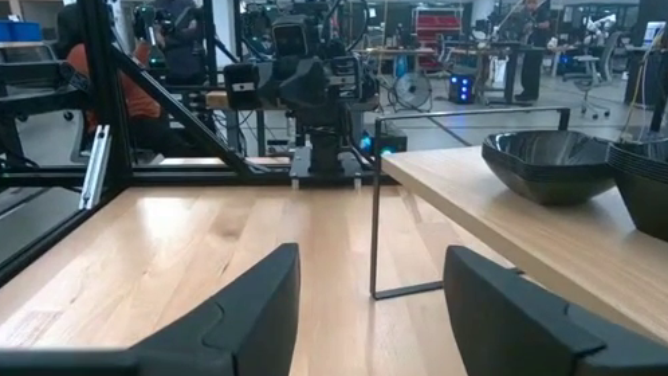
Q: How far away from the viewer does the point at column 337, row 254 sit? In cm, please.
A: 57.2cm
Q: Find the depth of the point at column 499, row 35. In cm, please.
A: 417.9cm
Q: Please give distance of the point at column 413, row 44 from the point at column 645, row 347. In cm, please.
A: 443.3cm
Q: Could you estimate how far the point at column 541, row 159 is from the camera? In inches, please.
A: 12.4in
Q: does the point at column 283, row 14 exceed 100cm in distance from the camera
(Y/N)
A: N
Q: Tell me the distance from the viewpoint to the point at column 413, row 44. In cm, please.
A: 421.1cm
